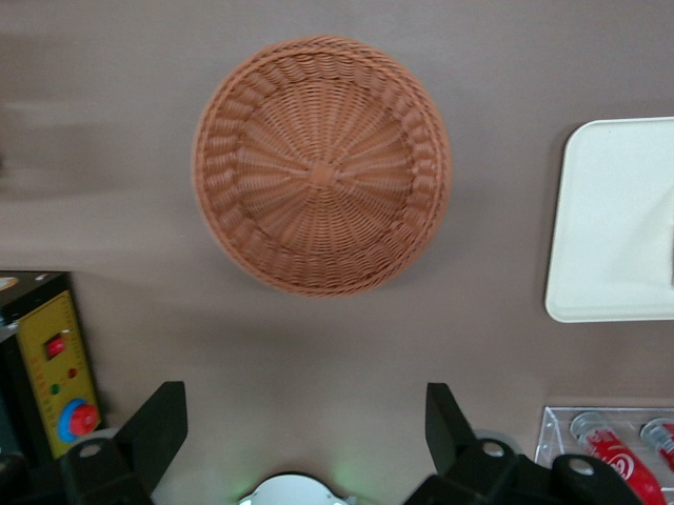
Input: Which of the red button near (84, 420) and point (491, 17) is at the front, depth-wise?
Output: point (491, 17)
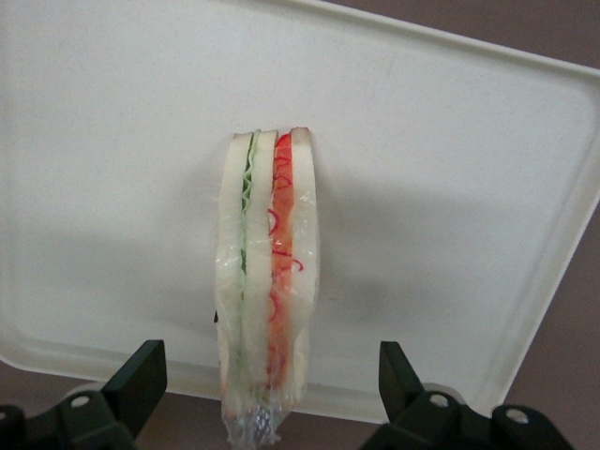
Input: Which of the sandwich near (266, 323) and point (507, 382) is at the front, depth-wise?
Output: sandwich near (266, 323)
